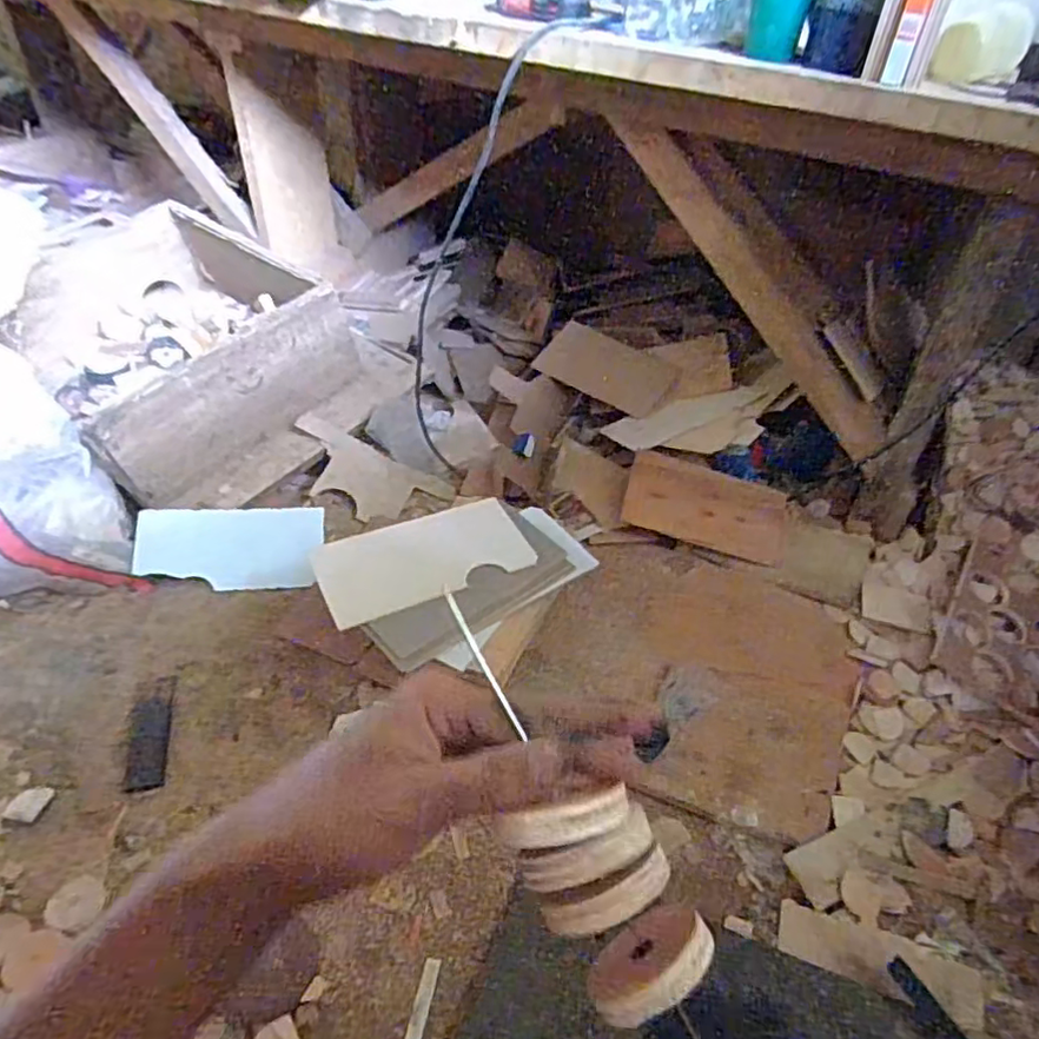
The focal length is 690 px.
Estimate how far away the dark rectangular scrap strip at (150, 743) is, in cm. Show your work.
Opposite edges: (154, 693), (141, 793)
Physical size: about 12.2 cm
Size in pixels = sqrt((154 - 141)^2 + (793 - 693)^2) = 101 px
Distance from the camera = focal length * physical size / size in pixels = 690 * 12.2 / 101 = 83.3 cm
